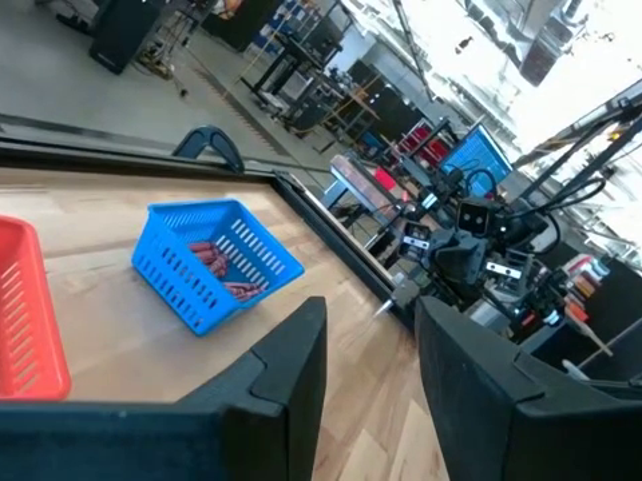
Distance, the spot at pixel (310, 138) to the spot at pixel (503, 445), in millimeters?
I get 5931 millimeters.
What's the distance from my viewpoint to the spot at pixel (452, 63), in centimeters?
Its depth is about 444.2 centimeters.
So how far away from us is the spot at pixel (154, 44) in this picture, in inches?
It's roughly 165.6 inches from the lens.
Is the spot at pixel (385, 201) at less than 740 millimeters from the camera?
No.
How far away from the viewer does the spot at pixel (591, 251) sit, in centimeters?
Depth: 443.3 centimeters.
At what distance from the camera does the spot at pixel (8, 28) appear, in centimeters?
That's 262.8 centimeters.
